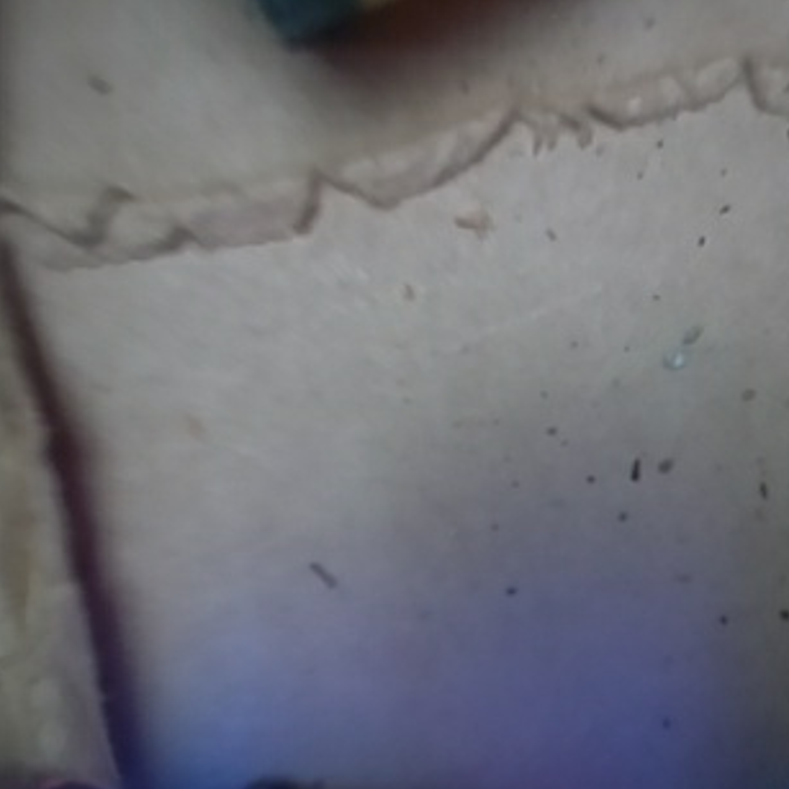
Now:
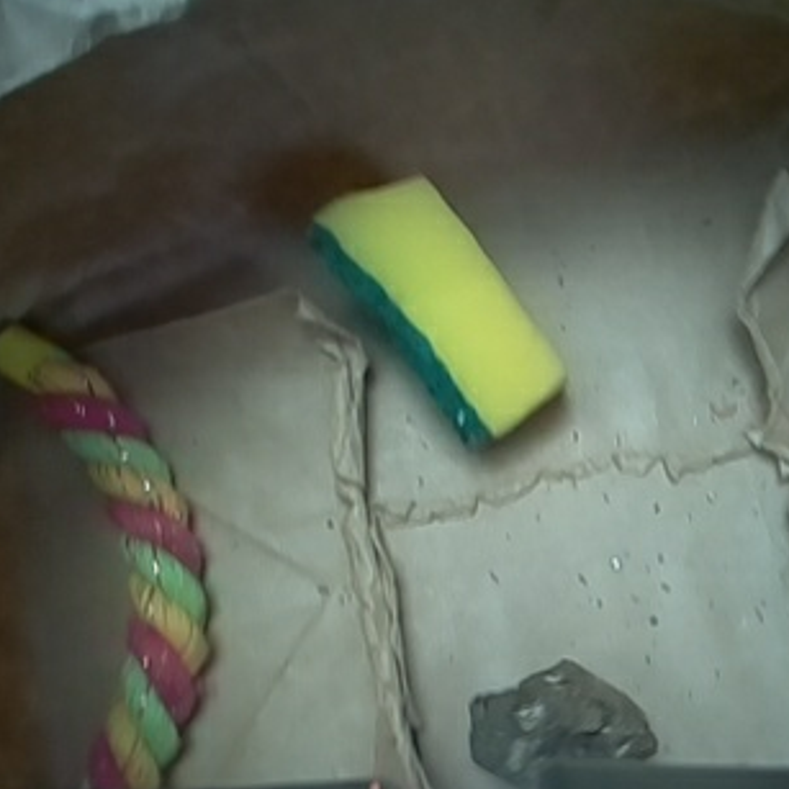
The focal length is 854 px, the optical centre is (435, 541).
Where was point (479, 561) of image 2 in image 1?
[324, 372]
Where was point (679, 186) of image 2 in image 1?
out of view
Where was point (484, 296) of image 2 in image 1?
out of view
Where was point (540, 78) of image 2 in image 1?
out of view
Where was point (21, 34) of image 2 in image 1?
out of view
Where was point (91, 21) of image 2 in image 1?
out of view
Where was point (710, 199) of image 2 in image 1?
out of view
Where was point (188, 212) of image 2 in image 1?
out of view
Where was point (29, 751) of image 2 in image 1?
out of view
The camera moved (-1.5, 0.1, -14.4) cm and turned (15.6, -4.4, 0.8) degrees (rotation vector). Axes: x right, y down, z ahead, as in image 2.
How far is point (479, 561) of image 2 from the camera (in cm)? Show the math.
Same point in image 1: (324, 372)
Lens distortion: small
With the camera's turn undone = (324, 372) rotated by (-15.6, 4.4, -0.8) degrees = (391, 608)
Shift in x = 391 - 479 = -88 px
Pixels from centre = 391 - 435 = -44 px
Depth = (focal length * move right - pixels from centre * move ahead) / shift = (854 * (-1.5) - (-44) * (-14.4)) / (-88) = (-1281 - 633.6) / (-88) = -1914.6 / (-88) = 21.8 cm
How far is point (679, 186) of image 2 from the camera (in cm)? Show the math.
Same point in image 1: out of view, so can't triangulate
Estimated depth ≈ 22.3 cm
